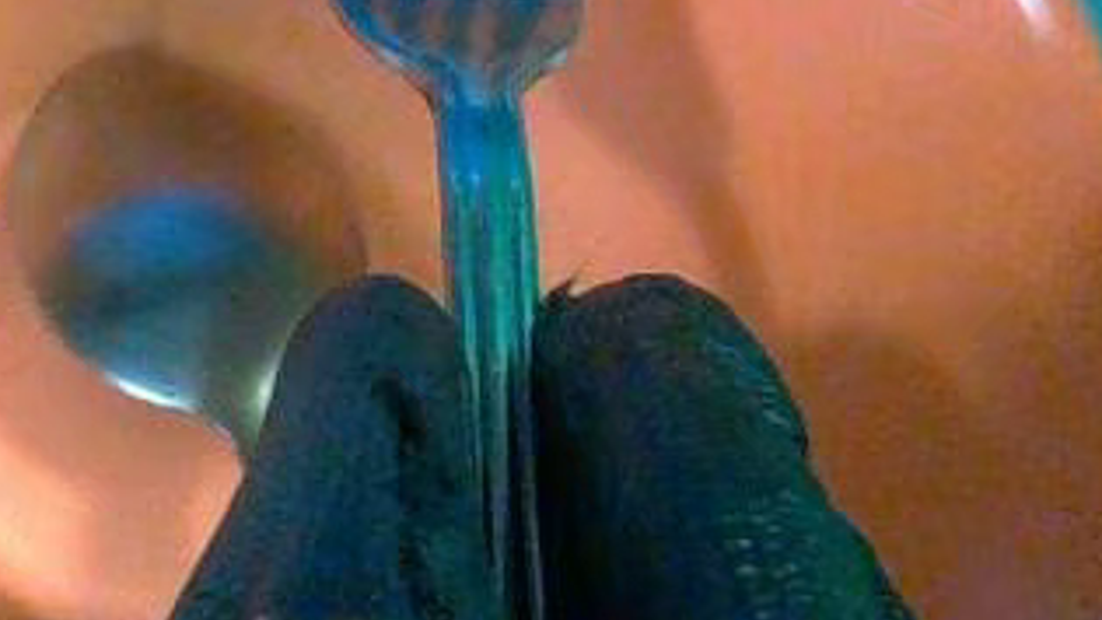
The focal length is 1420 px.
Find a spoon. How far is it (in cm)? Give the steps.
Pixel: (183, 222)
Endpoints: (93, 363), (255, 93)
Size in the image = sqrt((255 - 93)**2 + (363 - 93)**2) = 315 px
Physical size ~ 4.0 cm
Depth = focal length * physical size / size in the image = 1420 * 4.0 / 315 = 18.0 cm
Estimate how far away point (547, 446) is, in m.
0.084
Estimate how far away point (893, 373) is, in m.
0.153
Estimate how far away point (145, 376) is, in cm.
16.6
